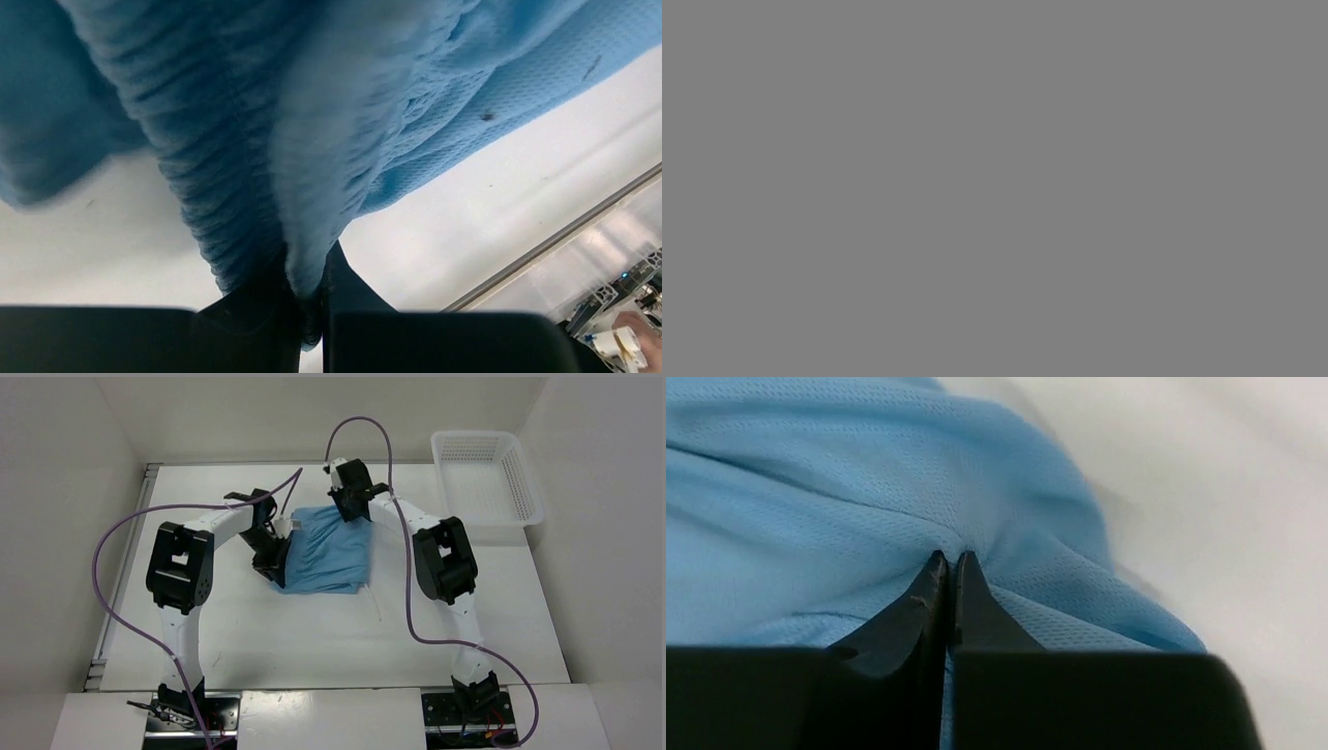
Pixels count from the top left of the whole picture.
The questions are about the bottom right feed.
Input: how far is the blue fabric at pixel [788, 478] away from the gripper tips
Use inches. Leave out the unit.
Output: 2.4
